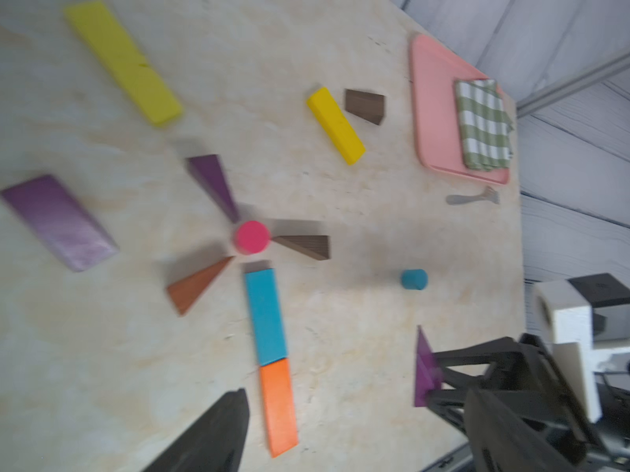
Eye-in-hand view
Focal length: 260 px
**Question:** Reading the camera's view from left to right, is the gripper reached before the purple wedge at (213, 186)?
**Answer:** No.

**Question:** Towing the purple wedge at (213, 186) and the blue cylinder at (414, 279) away from the lens together, is the blue cylinder at (414, 279) the trailing one?
**Answer:** No.

**Question:** If this photo were rotated 90 degrees counterclockwise, would the purple wedge at (213, 186) be below or above the blue cylinder at (414, 279)?
**Answer:** Below.

**Question:** With pixel x growing to the right, is the gripper's x-coordinate smaller or larger than the blue cylinder at (414, 279)'s in the camera image?
**Answer:** Smaller.

